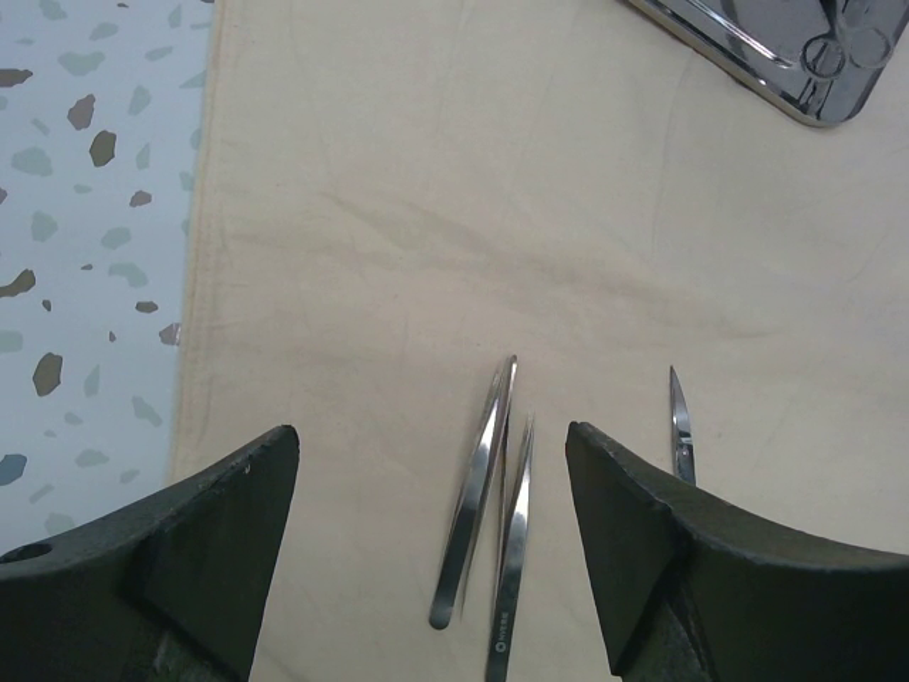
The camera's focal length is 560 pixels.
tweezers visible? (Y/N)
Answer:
Y
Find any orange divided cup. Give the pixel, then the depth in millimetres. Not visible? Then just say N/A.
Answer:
N/A
